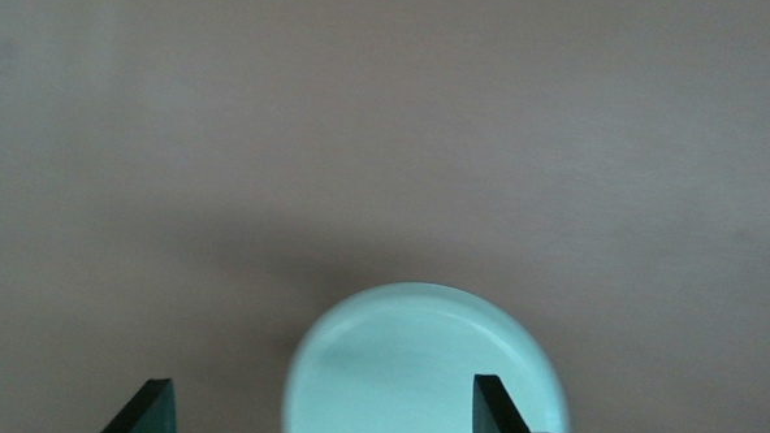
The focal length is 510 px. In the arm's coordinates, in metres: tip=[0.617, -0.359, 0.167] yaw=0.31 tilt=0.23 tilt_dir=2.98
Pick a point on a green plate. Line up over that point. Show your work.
Green plate: pixel (427, 399)
Where the gripper would land: (390, 299)
Gap right in the image ≈ 0.022 m
Gap up in the image ≈ -0.059 m
Image right, in the arm's axes = (cos(yaw), sin(yaw)) = (cos(0.31), sin(0.31)) = (0.952, 0.305)
Image up, in the arm's axes = (-sin(yaw), cos(yaw)) = (-0.305, 0.952)
Move = gap right * image right + gap up * image up = 0.022 * (0.952, 0.305) + (-0.059) * (-0.305, 0.952) = (0.039, -0.049) m
New position = tip + move = (0.617, -0.359) + (0.039, -0.049) = (0.656, -0.408) m
Distance to move = sqrt(0.039^2 + (-0.049)^2) = 0.063 m
Lined up to begin with (within 0.02 m)? 0.063 >= 0.02, so no
